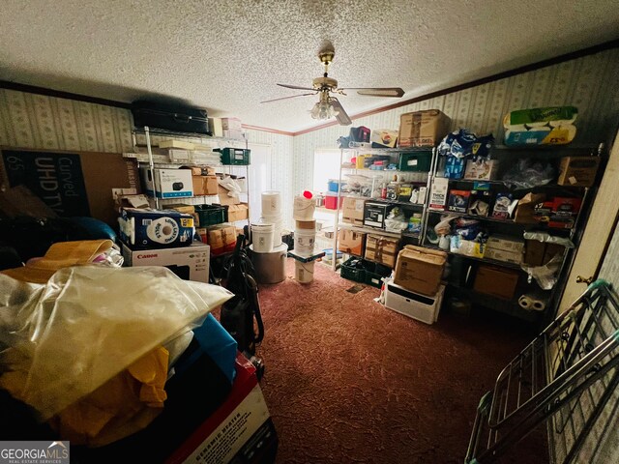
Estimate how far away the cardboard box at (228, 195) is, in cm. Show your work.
Edge pixels: (218, 191), (240, 202)
Physical size ≈ 33.8 cm
Apparent size = √((240 − 218)² + (202 − 191)²) = 25 px
Focal length ≈ 240 px
Distance = focal length × physical size ÷ apparent size = 240 × 33.8 ÷ 25 = 324.5 cm
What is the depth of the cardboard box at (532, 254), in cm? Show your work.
Edge pixels: (534, 239), (534, 266)
Physical size ≈ 23.5 cm
Apparent size = 266 − 239 = 27 px
Distance = focal length × physical size ÷ apparent size = 240 × 23.5 ÷ 27 = 208.9 cm
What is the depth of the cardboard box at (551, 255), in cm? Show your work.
Edge pixels: (543, 254), (563, 254)
Physical size ≈ 17.2 cm
Apparent size = 563 − 543 = 20 px
Distance = focal length × physical size ÷ apparent size = 240 × 17.2 ÷ 20 = 206.4 cm
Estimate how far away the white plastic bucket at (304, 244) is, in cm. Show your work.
Edge pixels: (305, 229), (305, 257)
Physical size ≈ 35.9 cm
Apparent size = 257 − 229 = 28 px
Distance = focal length × physical size ÷ apparent size = 240 × 35.9 ÷ 28 = 307.7 cm
